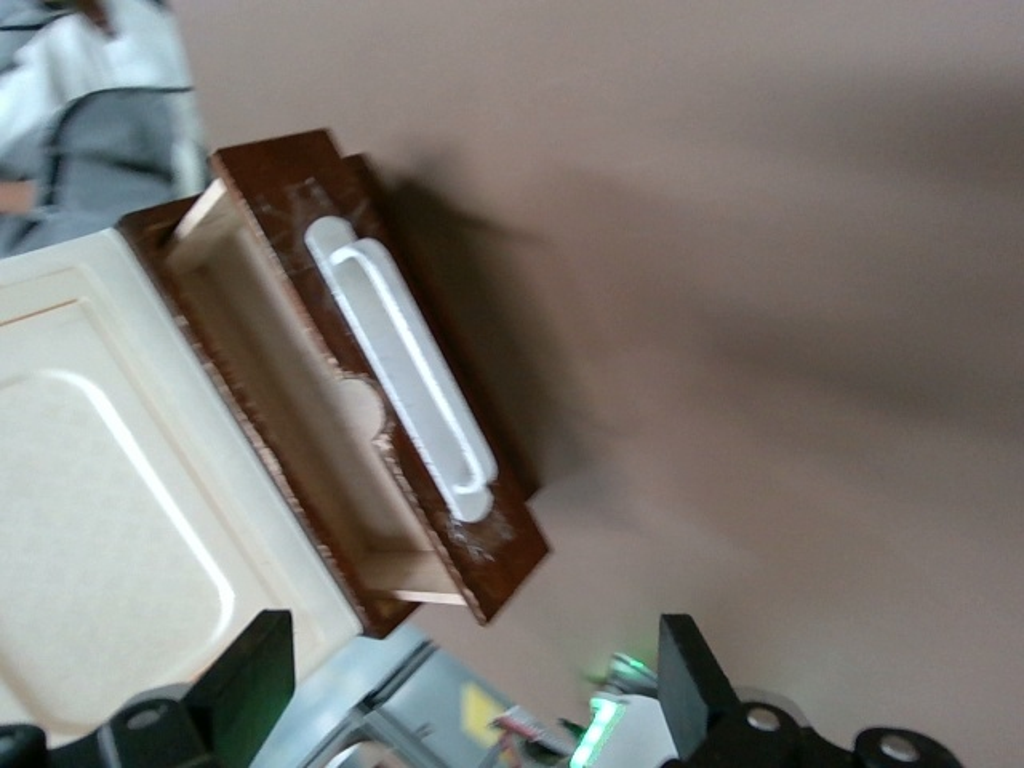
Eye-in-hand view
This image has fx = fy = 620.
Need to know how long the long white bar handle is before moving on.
8.5 in

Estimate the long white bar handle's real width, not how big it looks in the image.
1.6 in

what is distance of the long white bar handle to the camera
15.0 in

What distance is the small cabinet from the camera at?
15.2 in

